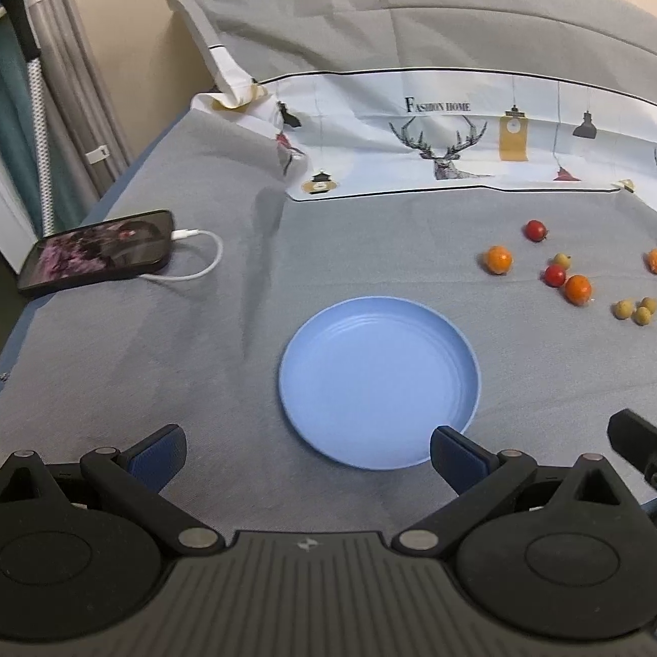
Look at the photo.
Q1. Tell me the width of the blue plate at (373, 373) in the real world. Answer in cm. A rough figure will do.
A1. 20 centimeters

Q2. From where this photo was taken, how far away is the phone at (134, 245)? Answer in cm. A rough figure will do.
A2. 29 centimeters

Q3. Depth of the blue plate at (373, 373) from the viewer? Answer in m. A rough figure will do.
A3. 0.37 meters

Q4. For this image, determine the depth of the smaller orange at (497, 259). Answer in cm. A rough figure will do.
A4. 44 centimeters

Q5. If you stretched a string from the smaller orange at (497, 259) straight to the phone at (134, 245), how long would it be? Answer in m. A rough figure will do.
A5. 0.42 meters

